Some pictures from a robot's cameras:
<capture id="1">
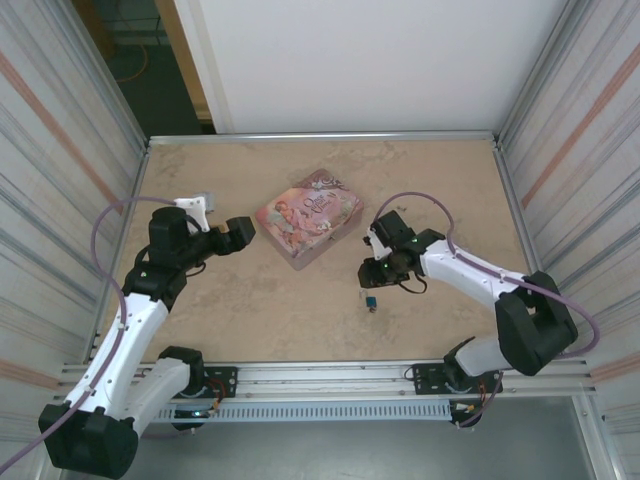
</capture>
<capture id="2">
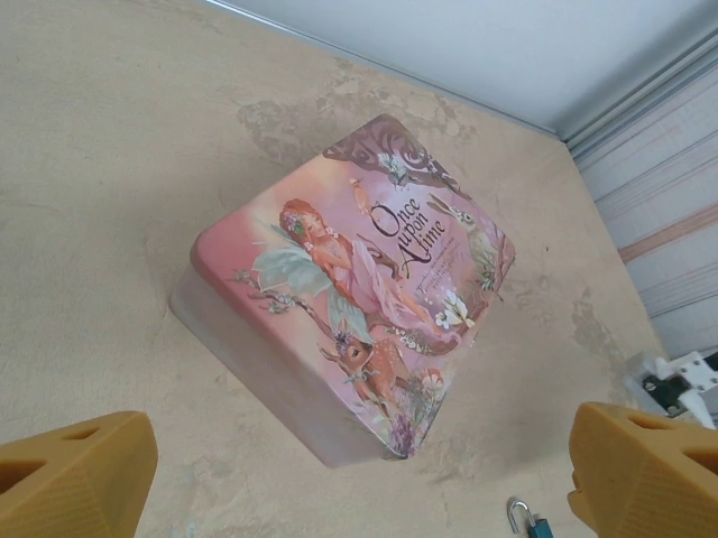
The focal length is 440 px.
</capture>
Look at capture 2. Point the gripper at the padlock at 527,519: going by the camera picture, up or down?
Down

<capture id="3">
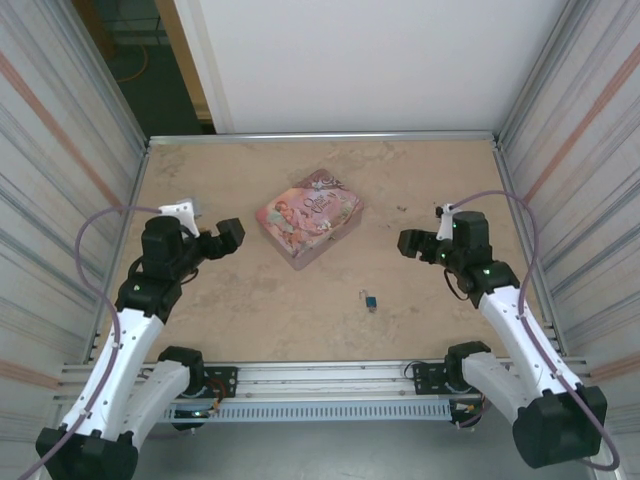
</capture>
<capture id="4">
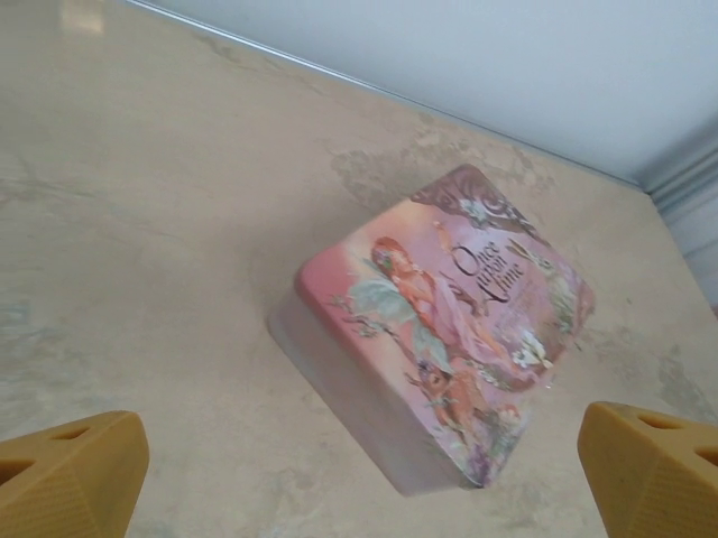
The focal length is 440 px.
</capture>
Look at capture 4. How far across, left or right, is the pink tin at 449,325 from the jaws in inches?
Right by 2.6 inches

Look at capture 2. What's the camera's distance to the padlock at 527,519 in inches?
15.2 inches

